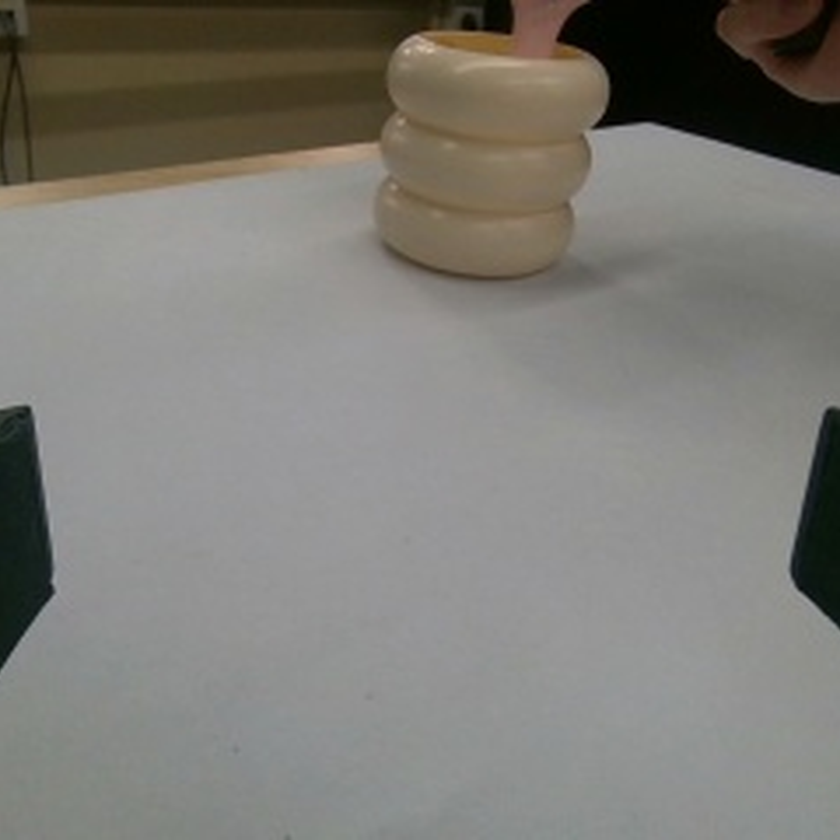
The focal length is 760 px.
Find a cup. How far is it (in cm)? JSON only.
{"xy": [491, 159], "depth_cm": 33.4}
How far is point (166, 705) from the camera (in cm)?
16.4
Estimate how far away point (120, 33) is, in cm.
146.1
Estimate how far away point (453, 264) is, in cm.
36.2
